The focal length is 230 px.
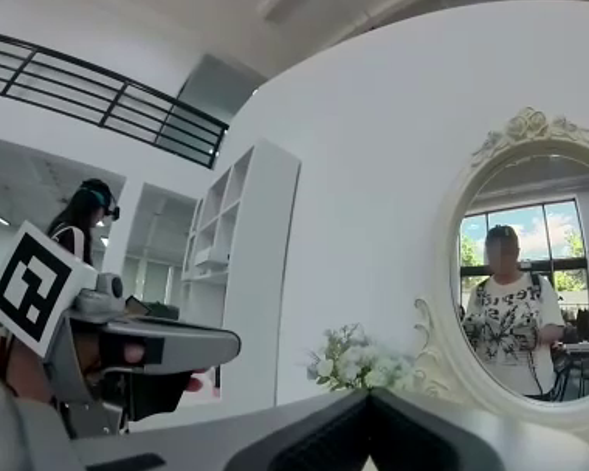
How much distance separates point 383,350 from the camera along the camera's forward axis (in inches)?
19.03

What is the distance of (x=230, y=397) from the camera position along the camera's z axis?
0.803m

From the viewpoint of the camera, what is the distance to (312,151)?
1138 millimetres

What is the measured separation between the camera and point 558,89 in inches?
12.06

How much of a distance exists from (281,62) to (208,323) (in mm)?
4275

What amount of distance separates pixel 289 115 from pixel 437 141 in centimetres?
120.1

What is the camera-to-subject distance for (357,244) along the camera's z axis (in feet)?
2.345

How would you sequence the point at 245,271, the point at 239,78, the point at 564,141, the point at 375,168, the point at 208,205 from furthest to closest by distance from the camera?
the point at 239,78, the point at 208,205, the point at 245,271, the point at 375,168, the point at 564,141

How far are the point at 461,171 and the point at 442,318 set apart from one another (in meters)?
0.356

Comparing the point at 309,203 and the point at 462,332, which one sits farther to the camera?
the point at 309,203

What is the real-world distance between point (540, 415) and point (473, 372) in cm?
16.1

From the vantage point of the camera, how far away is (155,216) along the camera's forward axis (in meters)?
3.984

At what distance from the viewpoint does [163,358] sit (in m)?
0.147

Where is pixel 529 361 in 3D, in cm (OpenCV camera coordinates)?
(43.4, 23.7, 25.5)

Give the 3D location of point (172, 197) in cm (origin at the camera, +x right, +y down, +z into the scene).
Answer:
(-162.0, -51.8, 317.5)

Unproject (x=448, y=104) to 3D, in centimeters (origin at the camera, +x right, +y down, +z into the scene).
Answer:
(43.2, -42.2, 57.4)

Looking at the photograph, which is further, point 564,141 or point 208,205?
point 208,205

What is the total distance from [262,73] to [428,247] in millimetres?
4742

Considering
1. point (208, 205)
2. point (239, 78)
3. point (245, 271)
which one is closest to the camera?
point (245, 271)

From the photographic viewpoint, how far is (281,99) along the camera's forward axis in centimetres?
181.5

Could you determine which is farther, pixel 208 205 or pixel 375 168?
pixel 208 205

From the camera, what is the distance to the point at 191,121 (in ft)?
11.167

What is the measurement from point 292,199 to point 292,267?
34.6cm
